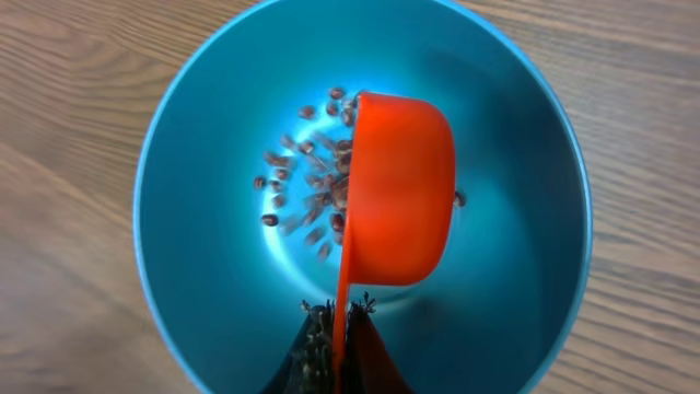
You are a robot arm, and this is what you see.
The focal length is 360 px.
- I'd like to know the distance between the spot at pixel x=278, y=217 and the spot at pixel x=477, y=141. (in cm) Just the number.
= 11.0
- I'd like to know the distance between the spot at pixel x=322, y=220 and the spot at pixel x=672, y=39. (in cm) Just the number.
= 19.9
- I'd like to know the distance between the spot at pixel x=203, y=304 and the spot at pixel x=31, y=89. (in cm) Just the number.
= 30.7
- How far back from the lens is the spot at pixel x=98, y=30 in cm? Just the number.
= 29.4
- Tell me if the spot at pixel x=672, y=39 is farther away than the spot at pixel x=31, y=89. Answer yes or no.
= No.
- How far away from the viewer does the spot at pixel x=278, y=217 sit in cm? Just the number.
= 19.7
